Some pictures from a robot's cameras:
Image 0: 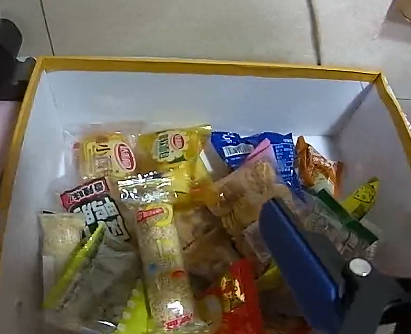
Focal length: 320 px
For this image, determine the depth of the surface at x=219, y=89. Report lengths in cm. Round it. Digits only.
28
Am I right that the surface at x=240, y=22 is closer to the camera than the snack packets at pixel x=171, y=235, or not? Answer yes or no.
no
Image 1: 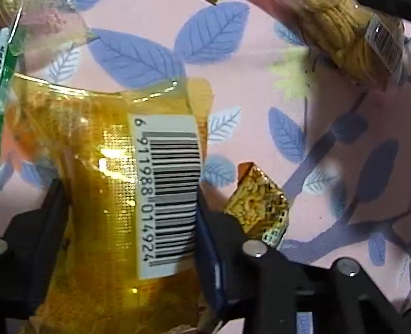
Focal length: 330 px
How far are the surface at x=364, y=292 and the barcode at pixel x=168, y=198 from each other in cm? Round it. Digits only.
6
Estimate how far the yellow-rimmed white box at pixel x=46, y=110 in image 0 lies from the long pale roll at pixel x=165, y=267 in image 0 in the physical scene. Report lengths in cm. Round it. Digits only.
16
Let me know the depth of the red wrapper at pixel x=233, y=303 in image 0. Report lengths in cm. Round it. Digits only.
21
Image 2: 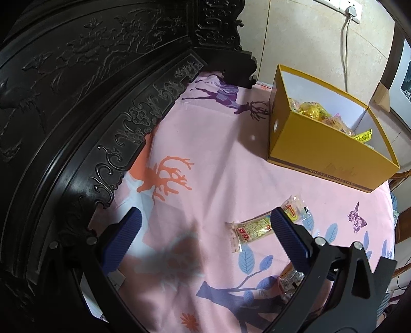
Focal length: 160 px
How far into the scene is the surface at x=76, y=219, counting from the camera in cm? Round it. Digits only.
14
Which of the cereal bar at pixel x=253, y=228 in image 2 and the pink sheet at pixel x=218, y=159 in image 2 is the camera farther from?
pink sheet
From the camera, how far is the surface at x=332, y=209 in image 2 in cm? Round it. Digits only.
22
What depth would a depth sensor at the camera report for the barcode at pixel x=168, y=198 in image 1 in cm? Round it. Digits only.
10
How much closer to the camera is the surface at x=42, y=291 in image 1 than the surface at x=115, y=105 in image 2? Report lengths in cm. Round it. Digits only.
13
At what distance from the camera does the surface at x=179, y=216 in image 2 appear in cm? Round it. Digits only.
21
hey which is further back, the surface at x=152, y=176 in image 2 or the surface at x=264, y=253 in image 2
surface at x=152, y=176 in image 2
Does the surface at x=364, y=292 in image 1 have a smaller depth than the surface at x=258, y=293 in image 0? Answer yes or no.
yes
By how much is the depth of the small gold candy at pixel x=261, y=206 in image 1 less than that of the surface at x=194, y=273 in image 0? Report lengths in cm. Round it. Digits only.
14
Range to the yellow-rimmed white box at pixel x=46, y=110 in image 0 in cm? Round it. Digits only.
24
